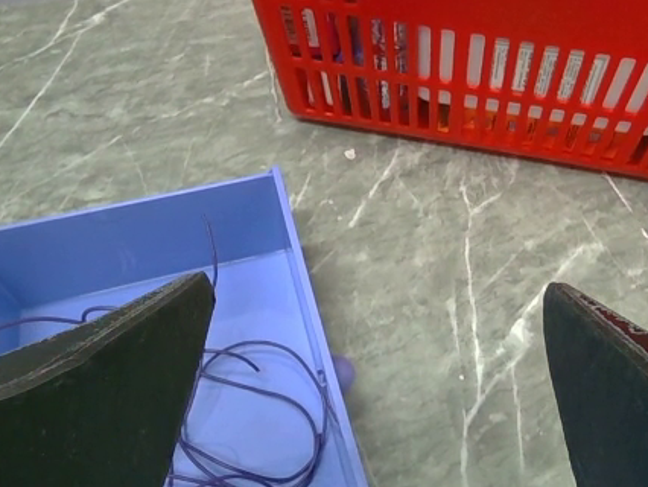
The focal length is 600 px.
Question: You're trying to reach the red basket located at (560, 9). Move left or right?
Answer: right

Question: Say how far the tool tip is from the blue tray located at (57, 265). In centimetres, please.
Answer: 26

Question: Moving forward 9.1 centimetres along where it's aimed, does the hand stay short of the red basket? Yes or no?
Answer: yes

